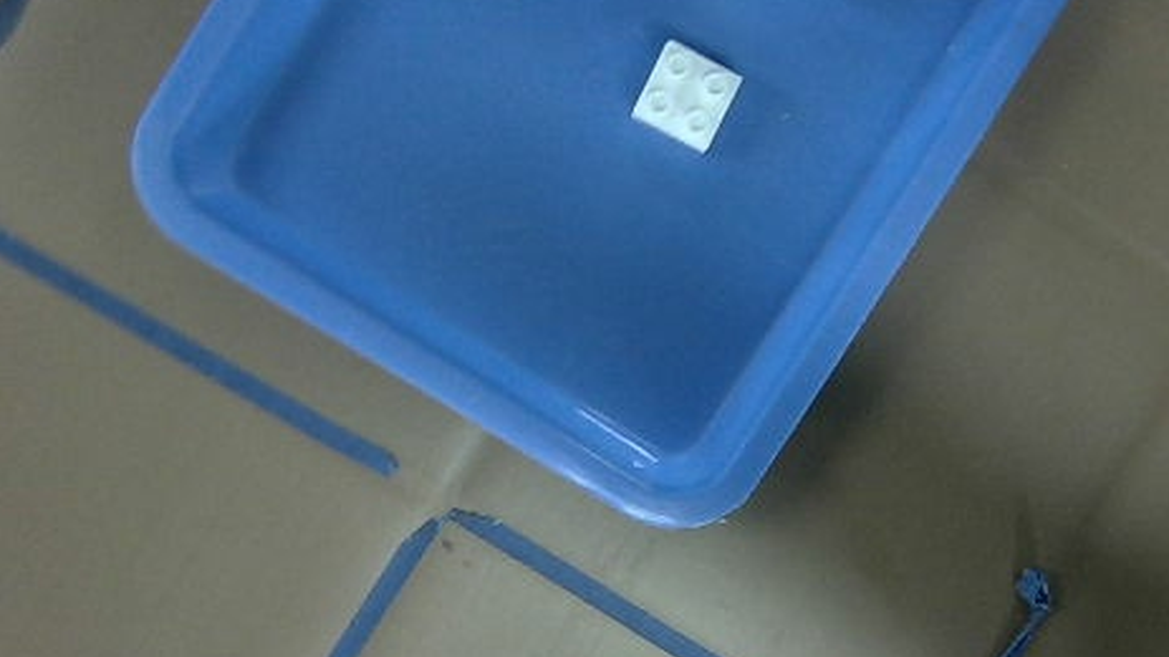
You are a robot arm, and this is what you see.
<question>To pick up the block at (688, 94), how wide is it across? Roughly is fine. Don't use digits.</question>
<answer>three centimetres</answer>
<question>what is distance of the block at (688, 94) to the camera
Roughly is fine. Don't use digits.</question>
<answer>forty-seven centimetres</answer>
